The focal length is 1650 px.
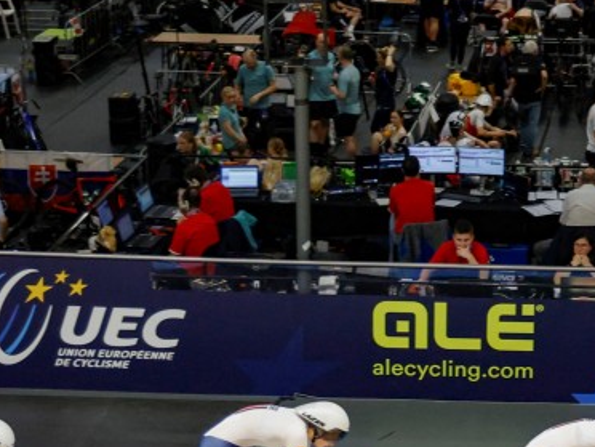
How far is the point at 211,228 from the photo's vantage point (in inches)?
599

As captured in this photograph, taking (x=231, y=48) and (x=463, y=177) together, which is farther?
(x=231, y=48)

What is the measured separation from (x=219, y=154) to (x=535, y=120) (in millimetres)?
4637

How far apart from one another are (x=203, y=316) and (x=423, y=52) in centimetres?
1314

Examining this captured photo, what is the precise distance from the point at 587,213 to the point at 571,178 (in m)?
2.79

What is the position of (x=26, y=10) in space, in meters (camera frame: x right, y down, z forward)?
(-4.54, -3.57, 28.10)

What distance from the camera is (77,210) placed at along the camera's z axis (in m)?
18.2

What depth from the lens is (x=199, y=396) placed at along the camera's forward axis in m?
13.9

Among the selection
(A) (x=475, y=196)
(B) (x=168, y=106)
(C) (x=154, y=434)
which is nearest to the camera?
(C) (x=154, y=434)

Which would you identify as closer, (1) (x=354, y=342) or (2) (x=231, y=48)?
(1) (x=354, y=342)

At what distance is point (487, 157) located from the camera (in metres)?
17.3

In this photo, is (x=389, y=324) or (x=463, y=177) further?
(x=463, y=177)

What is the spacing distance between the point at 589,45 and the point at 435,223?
368 inches

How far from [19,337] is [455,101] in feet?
24.9

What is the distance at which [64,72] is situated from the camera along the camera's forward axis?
2513 cm

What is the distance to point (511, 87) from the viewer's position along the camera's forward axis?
20581 millimetres

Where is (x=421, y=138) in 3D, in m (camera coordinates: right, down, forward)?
(1.47, -1.01, 19.58)

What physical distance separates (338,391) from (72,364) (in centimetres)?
223

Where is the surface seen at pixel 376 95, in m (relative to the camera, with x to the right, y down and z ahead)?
(1.04, -1.68, 21.73)

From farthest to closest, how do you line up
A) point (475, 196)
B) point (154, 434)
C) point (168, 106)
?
point (168, 106)
point (475, 196)
point (154, 434)

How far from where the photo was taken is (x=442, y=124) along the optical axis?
64.3 ft

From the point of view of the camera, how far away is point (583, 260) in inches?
566

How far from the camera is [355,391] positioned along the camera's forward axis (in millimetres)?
13796
